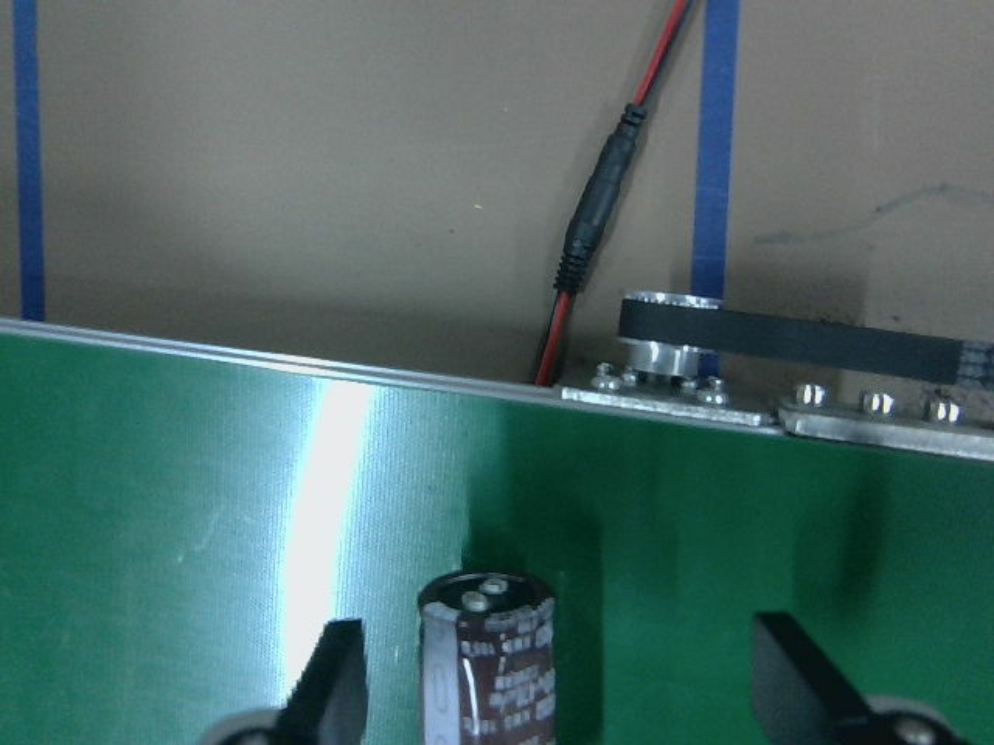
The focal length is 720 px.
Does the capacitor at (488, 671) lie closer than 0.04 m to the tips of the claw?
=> yes
